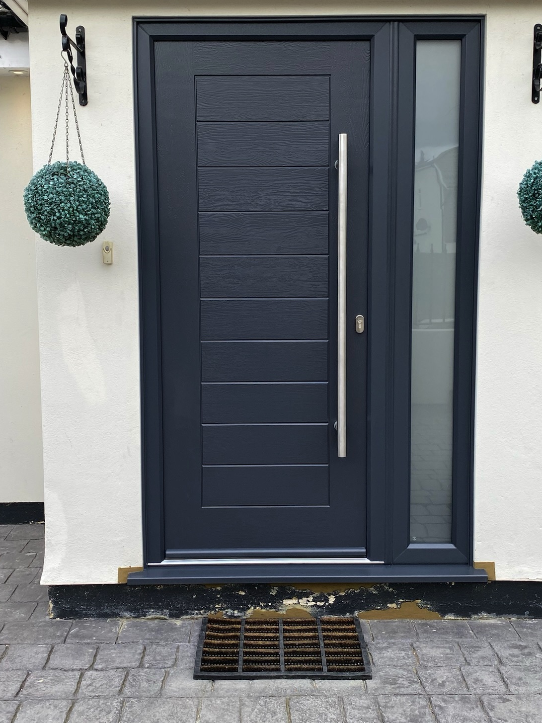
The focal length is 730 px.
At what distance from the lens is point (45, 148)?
11.3 ft

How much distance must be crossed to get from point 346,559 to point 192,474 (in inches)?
34.9

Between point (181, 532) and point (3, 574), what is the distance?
47.3 inches

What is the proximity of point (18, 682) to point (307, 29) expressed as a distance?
126 inches

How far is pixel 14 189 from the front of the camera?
4.63m

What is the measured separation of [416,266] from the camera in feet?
11.8

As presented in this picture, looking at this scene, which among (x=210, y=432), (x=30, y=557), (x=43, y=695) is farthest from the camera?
(x=30, y=557)

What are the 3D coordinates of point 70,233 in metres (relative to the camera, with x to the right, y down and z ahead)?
(-0.87, -0.55, 3.16)

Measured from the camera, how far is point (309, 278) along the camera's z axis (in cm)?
361

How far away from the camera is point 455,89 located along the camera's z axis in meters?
3.48

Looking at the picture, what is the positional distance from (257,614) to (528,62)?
117 inches

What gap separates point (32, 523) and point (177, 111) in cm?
294

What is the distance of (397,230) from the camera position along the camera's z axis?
3530 mm

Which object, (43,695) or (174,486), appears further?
(174,486)

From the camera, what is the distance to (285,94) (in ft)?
11.4

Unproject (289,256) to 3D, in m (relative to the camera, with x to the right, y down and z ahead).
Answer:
(0.09, -0.52, 3.59)

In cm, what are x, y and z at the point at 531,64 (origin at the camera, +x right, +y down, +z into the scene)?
(122, -139, 338)

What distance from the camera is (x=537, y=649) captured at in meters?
3.45

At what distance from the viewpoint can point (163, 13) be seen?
3.36 m

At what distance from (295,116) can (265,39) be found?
0.38 metres

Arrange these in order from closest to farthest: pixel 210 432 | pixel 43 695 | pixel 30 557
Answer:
pixel 43 695 → pixel 210 432 → pixel 30 557
